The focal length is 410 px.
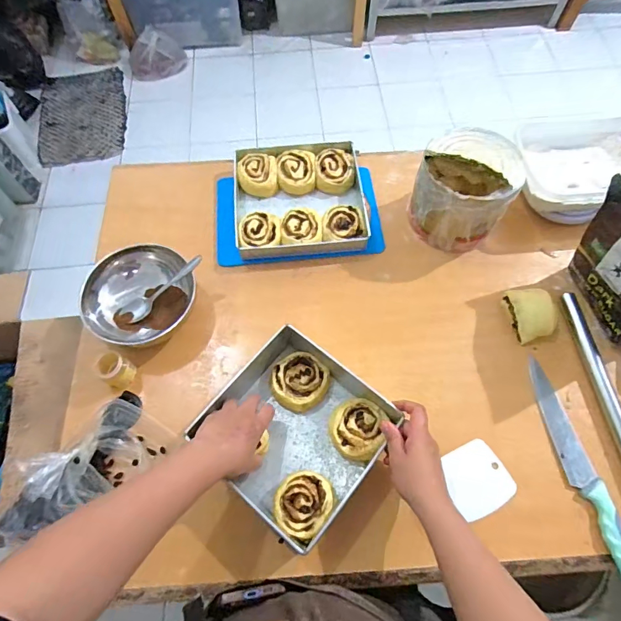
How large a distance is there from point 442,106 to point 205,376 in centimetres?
176.7

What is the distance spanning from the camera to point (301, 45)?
1.975m

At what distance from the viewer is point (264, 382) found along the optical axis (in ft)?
2.059

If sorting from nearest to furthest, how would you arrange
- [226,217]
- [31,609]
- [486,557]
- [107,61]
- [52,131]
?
1. [31,609]
2. [486,557]
3. [226,217]
4. [52,131]
5. [107,61]

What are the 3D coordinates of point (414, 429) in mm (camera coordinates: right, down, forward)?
(125, 144, 499)

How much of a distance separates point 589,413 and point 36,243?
1785mm

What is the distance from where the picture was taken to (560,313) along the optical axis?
652 mm

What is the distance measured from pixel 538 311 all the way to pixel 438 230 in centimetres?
19.7

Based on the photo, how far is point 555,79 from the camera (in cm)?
197.7

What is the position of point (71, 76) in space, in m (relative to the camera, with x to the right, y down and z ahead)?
(-1.141, -1.118, 1.977)

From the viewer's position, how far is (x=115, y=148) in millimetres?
1762

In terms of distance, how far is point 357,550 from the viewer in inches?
20.72

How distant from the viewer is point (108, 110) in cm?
187.9

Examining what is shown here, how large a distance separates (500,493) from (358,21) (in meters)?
2.095

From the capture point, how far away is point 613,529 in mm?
514

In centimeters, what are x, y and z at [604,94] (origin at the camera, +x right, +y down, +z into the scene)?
(143.1, -105.4, 201.7)

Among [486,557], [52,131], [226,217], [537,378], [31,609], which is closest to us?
[31,609]

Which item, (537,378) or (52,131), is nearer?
(537,378)

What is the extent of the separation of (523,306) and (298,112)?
155.5 cm

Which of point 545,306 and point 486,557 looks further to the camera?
point 545,306

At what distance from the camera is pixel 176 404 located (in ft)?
1.990

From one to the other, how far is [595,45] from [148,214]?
2.329 metres

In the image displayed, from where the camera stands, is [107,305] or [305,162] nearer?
[107,305]
